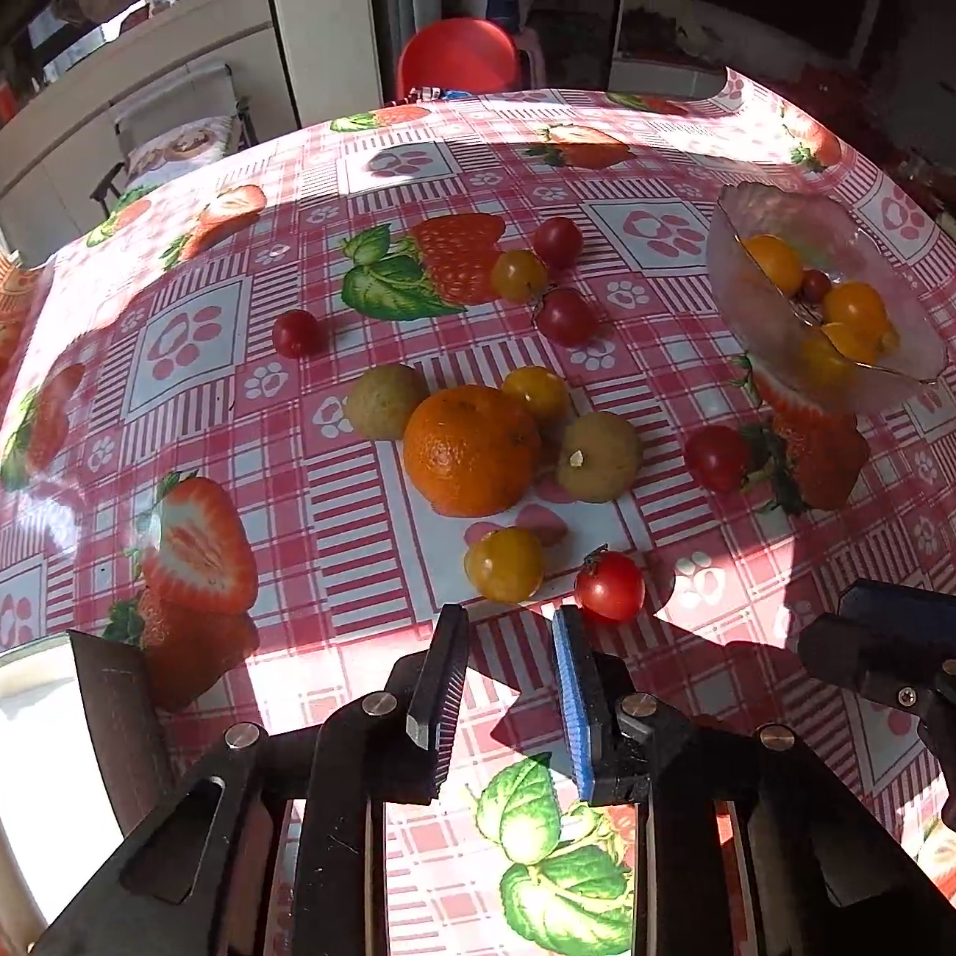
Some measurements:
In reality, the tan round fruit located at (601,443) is 2.4 centimeters wide.
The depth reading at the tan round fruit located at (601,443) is 12.9 centimeters.
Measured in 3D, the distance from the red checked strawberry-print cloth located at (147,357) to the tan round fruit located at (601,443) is 22.2 centimeters.
